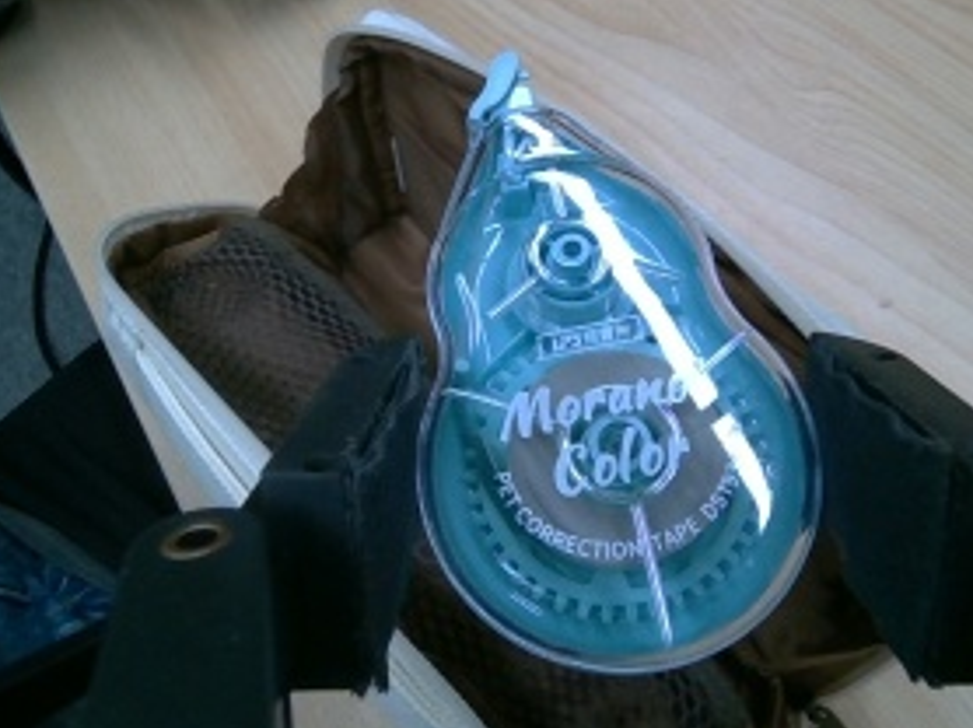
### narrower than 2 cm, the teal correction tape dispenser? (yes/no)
No

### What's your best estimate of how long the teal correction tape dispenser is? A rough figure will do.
Approximately 6 cm.

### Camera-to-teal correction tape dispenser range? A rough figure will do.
I'd say 8 cm.

